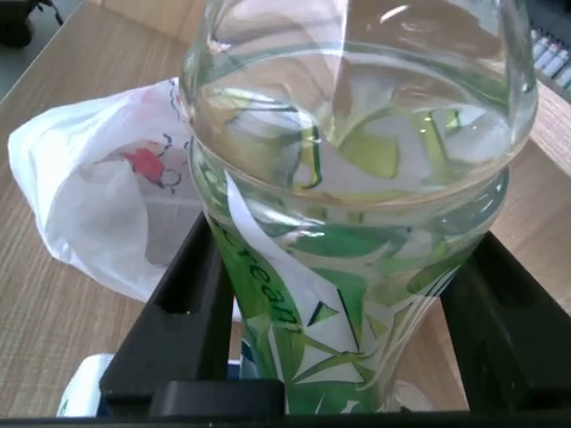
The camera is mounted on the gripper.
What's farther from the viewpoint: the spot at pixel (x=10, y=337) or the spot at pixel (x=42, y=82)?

The spot at pixel (x=42, y=82).

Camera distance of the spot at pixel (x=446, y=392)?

15.0 inches.

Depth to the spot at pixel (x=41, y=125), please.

11.2 inches.

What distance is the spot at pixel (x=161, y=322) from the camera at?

3.3 inches.

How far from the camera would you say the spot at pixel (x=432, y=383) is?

15.2 inches.

